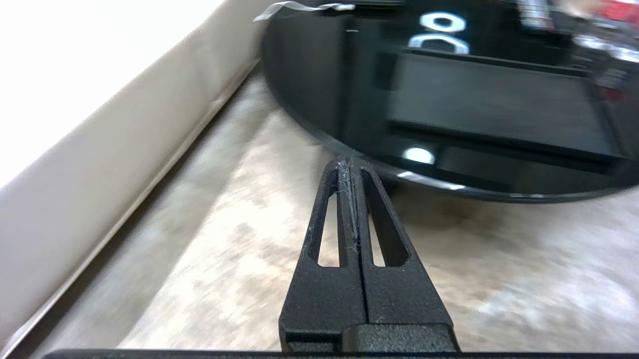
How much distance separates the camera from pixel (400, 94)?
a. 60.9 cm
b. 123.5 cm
a
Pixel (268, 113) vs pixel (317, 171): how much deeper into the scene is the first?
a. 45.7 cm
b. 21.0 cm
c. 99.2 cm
b
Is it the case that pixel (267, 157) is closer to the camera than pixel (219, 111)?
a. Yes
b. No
a
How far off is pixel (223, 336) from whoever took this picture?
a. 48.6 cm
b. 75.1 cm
b
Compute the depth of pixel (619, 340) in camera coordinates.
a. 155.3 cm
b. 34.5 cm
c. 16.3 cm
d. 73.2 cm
d
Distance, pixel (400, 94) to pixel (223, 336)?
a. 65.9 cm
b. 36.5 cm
a
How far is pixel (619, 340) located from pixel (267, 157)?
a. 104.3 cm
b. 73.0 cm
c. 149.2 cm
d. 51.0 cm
a
